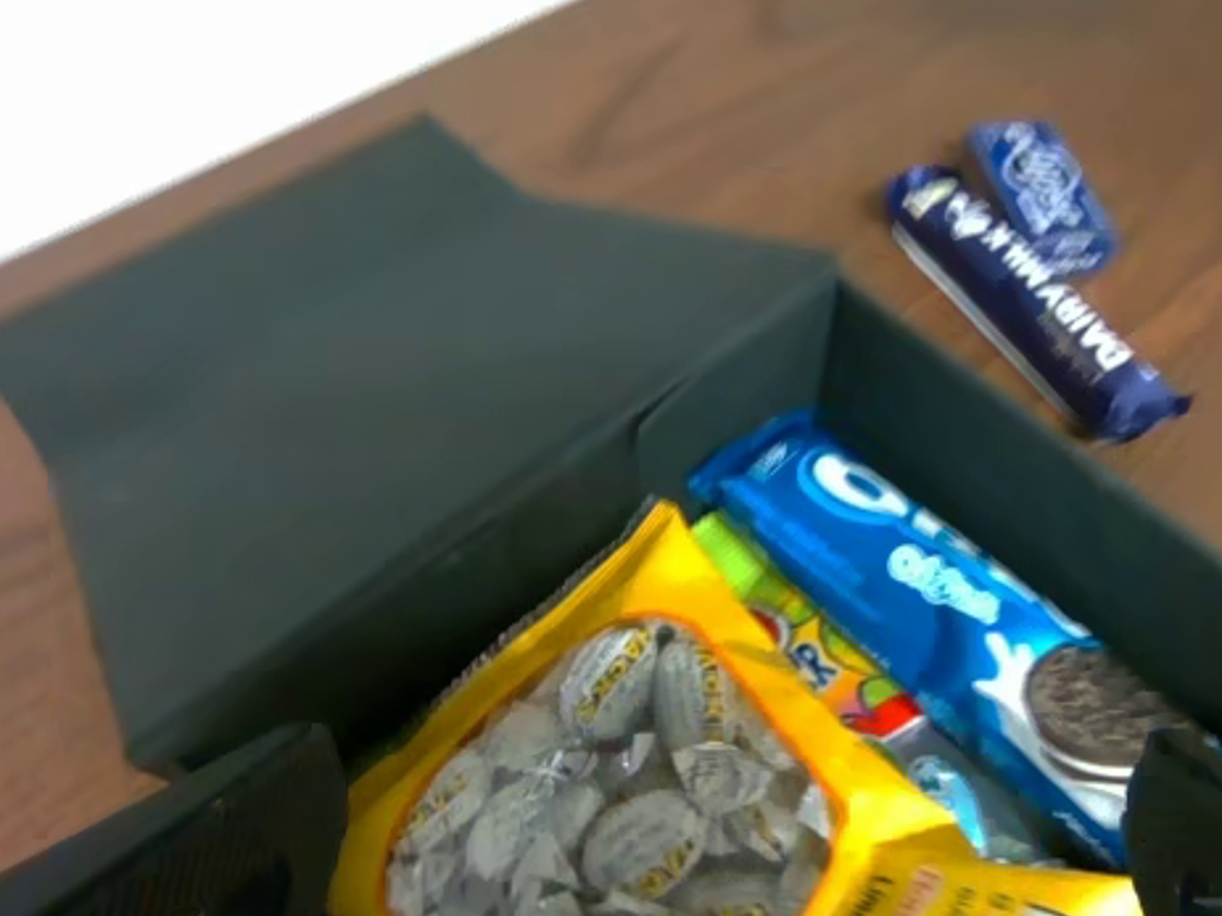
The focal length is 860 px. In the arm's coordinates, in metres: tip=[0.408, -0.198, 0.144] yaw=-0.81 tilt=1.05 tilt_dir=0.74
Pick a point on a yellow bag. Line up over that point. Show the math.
Yellow bag: pixel (909, 890)
Going straight down, the gripper lands at: (709, 880)
Gap right in the picture ≈ 0.038 m
Gap up in the picture ≈ -0.001 m
Picture right, in the arm's axes = (cos(yaw), sin(yaw)) = (cos(-0.81), sin(-0.81)) = (0.689, -0.724)
Picture up, in the arm's axes = (-sin(yaw), cos(yaw)) = (0.724, 0.689)
Move = gap right · picture right + gap up · picture up = 0.038 · (0.689, -0.724) + (-0.001) · (0.724, 0.689) = (0.025, -0.028) m
Target = tip + move = (0.408, -0.198) + (0.025, -0.028) = (0.433, -0.226) m
Distance to move = √(0.025² + (-0.028)²) = 0.038 m
Already lined up (within 0.02 m)? 0.038 ≥ 0.02, so no
